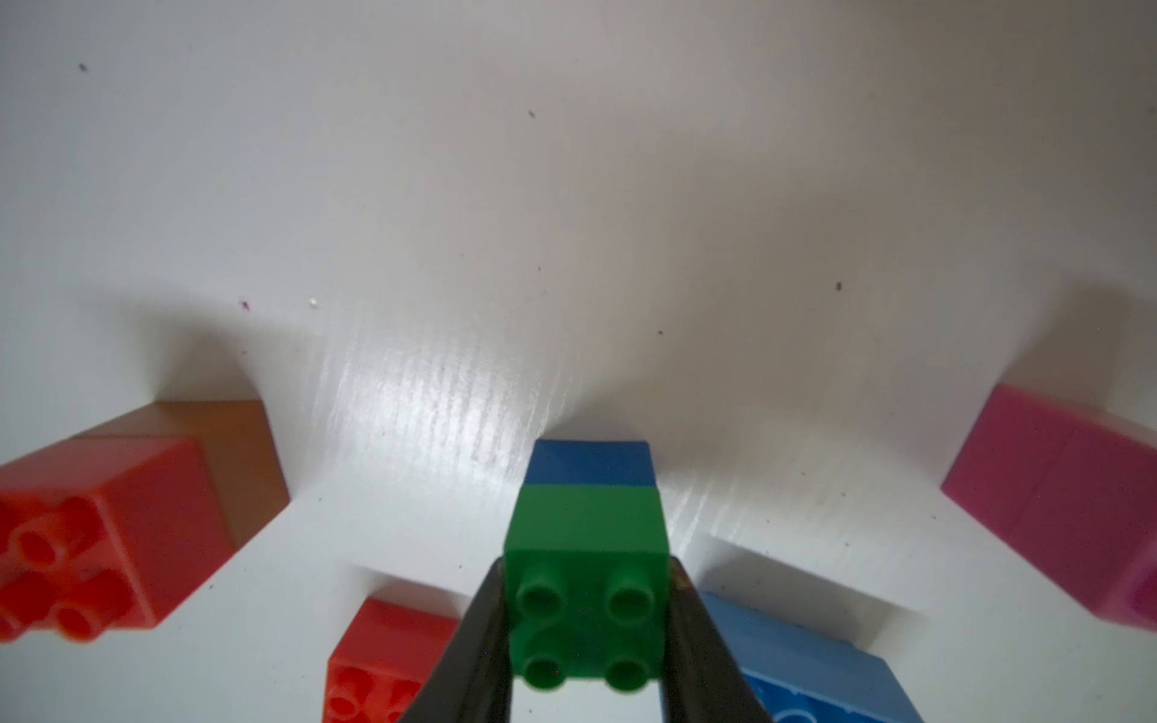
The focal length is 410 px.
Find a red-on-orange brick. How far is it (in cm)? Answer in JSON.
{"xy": [114, 538], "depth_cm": 7.9}
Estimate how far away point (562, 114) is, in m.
0.09
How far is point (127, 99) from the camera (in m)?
0.09
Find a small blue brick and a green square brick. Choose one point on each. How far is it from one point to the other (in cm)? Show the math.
Small blue brick: pixel (564, 463), depth ≈ 9.9 cm
Green square brick: pixel (588, 553), depth ≈ 7.3 cm
Gap in the image plane ≈ 1.0 cm
Depth gap = 9.9 − 7.3 = 2.6 cm
Distance = √(gap in the image plane² + depth gap²) = √(1.0² + 2.6²) = 2.8 cm
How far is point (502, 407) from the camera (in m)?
0.11
